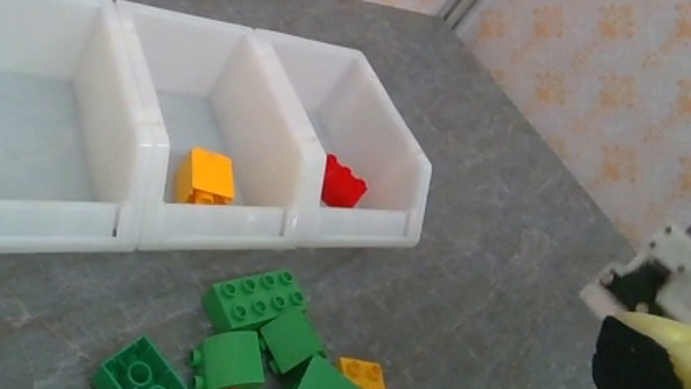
Question: Identify whether the containers near [25, 224] is left or right of the gripper in the image.
Answer: left

Question: how far ahead of the gripper tips is the containers near [25, 224] along its axis
Answer: approx. 8.6 inches

